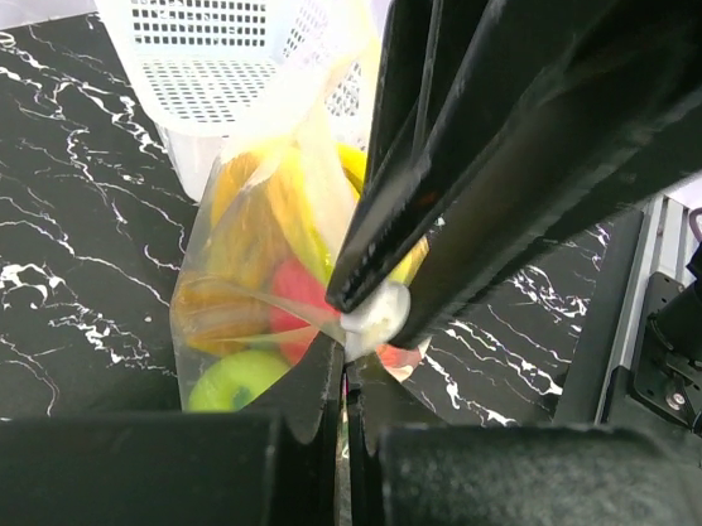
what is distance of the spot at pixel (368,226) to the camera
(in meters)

0.102 meters

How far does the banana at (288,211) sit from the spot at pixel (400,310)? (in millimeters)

74 millimeters

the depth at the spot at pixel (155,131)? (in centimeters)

50.5 centimeters

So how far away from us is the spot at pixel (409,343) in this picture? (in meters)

0.116 meters

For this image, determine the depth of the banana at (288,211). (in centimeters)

17.1 centimeters

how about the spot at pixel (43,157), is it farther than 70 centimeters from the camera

No

